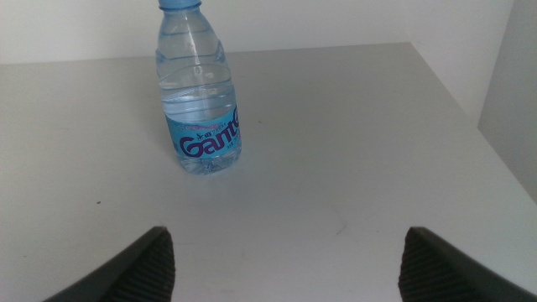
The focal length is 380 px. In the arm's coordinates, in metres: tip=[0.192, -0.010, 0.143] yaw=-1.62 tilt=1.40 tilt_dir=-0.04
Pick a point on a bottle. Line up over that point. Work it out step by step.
Bottle: at (193, 70)
Going straight down, the gripper lands: below the image
Error right in the image ≈ -0.069 m
Error up in the image ≈ 0.218 m
Image right, in the arm's axes = (cos(yaw), sin(yaw)) = (cos(-1.62), sin(-1.62)) = (-0.049, -0.999)
Image up, in the arm's axes = (-sin(yaw), cos(yaw)) = (0.999, -0.049)
Move = error right × image right + error up × image up = -0.069 × (-0.049, -0.999) + 0.218 × (0.999, -0.049) = (0.221, 0.058) m
New position = tip + move = (0.192, -0.010) + (0.221, 0.058) = (0.413, 0.048) m
Length of the move = √(0.221² + 0.058²) = 0.228 m
Lined up before moving (within 0.02 m)? 0.228 ≥ 0.02, so no
